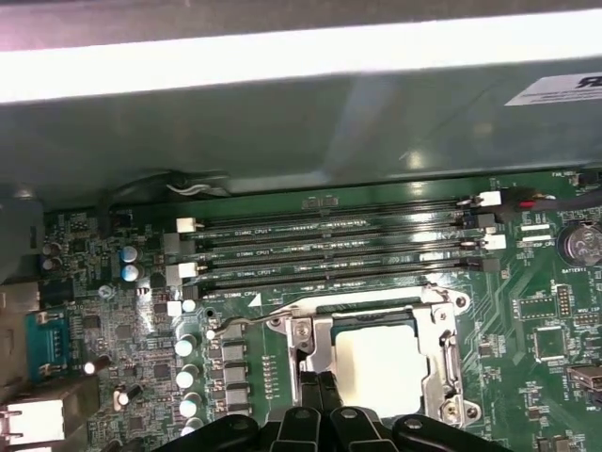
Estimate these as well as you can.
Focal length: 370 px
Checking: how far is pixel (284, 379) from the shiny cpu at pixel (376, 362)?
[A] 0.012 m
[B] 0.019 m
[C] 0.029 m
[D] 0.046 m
D
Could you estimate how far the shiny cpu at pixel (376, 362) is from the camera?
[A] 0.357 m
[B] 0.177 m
B
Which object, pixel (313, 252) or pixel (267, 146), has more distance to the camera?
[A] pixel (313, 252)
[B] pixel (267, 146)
A
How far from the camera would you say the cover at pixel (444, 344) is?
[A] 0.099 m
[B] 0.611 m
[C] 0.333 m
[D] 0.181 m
D
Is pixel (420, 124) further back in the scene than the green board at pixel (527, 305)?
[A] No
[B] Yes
A
